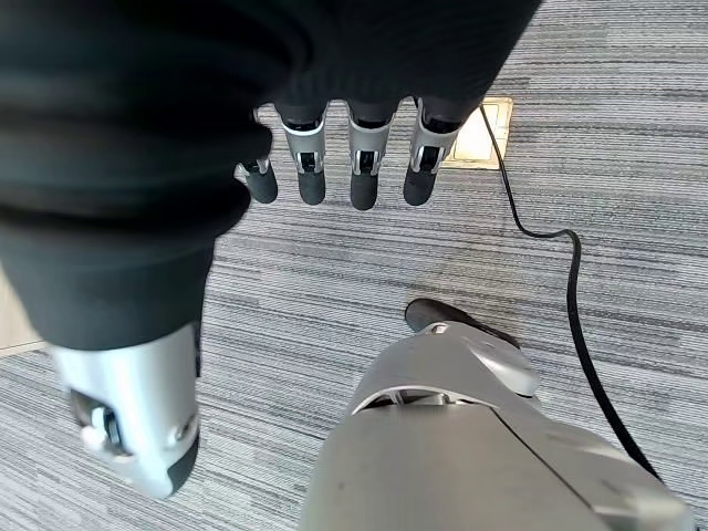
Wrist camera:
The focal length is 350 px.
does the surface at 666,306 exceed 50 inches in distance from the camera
No.

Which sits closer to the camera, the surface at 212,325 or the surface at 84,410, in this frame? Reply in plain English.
Looking at the surface at 212,325 and the surface at 84,410, what sits nearer the lens is the surface at 84,410.

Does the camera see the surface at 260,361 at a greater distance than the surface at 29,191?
Yes.

